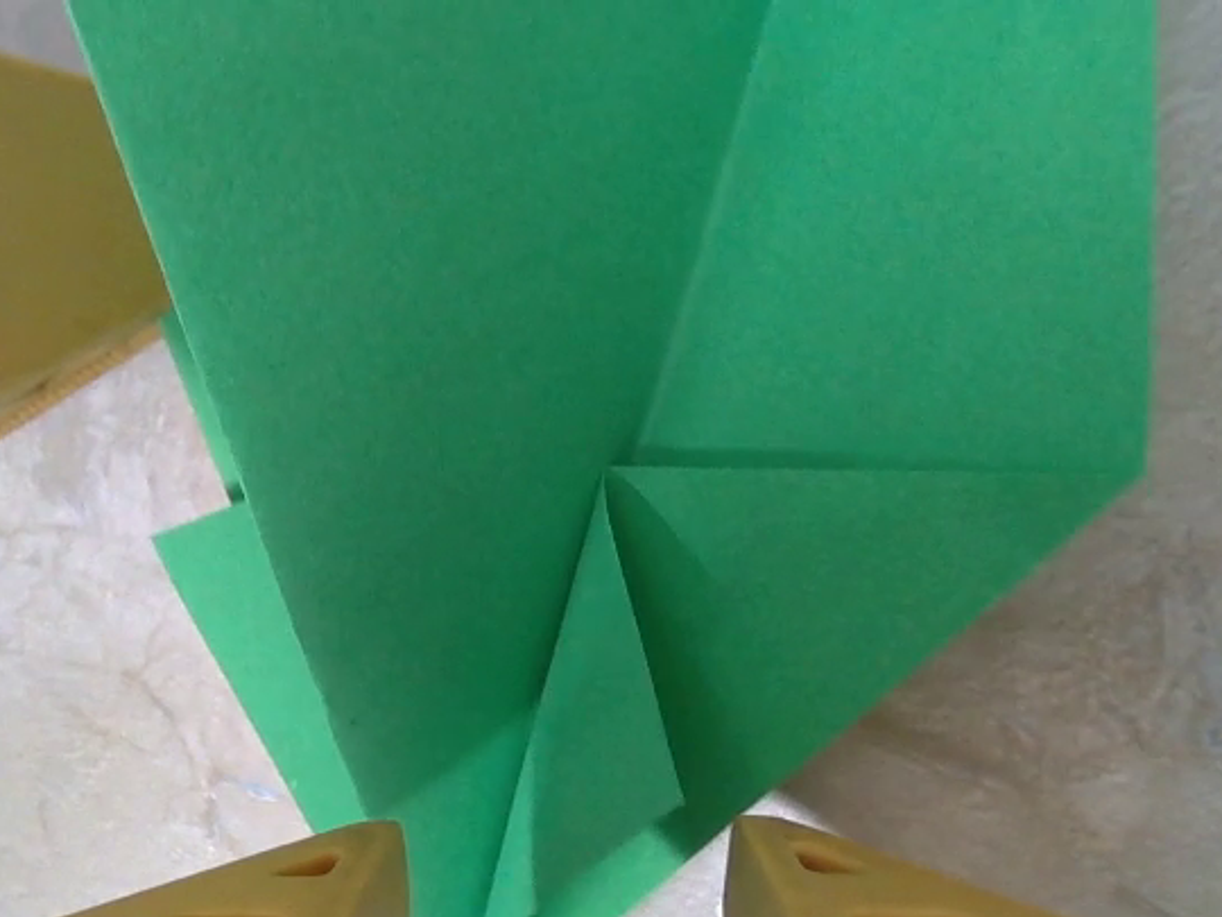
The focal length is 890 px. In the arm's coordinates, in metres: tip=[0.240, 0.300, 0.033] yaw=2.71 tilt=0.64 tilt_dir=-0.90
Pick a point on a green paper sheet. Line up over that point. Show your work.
Green paper sheet: pixel (655, 356)
Going straight down, the gripper lands at: (621, 817)
Error right in the picture ≈ 0.001 m
Error up in the picture ≈ 0.052 m
Picture right, in the arm's axes = (cos(yaw), sin(yaw)) = (cos(2.71), sin(2.71)) = (-0.908, 0.418)
Picture up, in the arm's axes = (-sin(yaw), cos(yaw)) = (-0.418, -0.908)
Move = error right × picture right + error up × picture up = 0.001 × (-0.908, 0.418) + 0.052 × (-0.418, -0.908) = (-0.023, -0.047) m
Goal = tip + move = (0.240, 0.300) + (-0.023, -0.047) = (0.217, 0.253) m
Length of the move = √((-0.023)² + (-0.047)²) = 0.052 m
Lined up before the move (within 0.02 m)? 0.052 ≥ 0.02, so no
